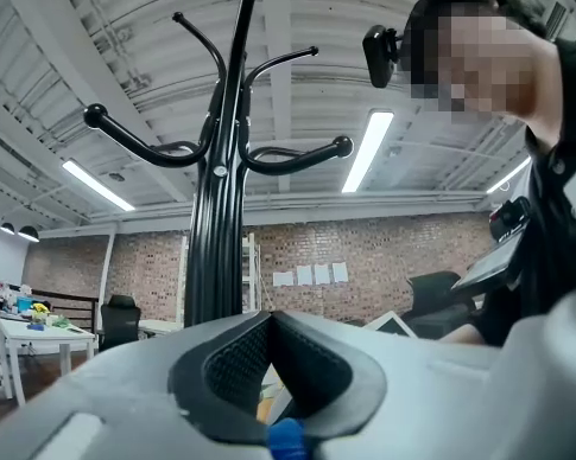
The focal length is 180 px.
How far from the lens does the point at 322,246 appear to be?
2.834 metres

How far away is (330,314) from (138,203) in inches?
155.10

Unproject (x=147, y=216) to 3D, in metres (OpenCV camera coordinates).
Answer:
(-2.596, -0.238, 2.754)

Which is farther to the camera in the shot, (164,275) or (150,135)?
(164,275)

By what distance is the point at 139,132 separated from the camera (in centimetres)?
135.7

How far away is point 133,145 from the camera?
10.7 centimetres

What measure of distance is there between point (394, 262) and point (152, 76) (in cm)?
391.4

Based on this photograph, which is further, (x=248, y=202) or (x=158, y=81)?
(x=248, y=202)

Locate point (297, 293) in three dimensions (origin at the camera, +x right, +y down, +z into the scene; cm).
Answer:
(14.8, 93.9, 259.1)

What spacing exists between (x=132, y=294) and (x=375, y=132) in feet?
13.641

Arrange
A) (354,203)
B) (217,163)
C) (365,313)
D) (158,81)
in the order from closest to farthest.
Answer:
(217,163) → (158,81) → (365,313) → (354,203)

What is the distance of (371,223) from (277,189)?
1708mm

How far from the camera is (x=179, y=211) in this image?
2675 mm

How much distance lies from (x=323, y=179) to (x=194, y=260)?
2.899 metres

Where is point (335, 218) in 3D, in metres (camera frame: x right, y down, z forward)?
(0.796, -0.185, 2.975)

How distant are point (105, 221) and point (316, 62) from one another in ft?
14.783

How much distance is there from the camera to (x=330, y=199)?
8.855ft

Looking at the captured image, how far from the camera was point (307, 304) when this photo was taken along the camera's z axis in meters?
2.541

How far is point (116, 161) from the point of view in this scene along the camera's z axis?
1.801 m

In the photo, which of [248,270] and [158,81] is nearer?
[158,81]

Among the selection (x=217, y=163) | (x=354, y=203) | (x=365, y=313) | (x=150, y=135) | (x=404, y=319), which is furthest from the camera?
(x=354, y=203)

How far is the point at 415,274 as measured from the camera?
2685 mm

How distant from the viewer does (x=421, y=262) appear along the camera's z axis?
9.018 ft
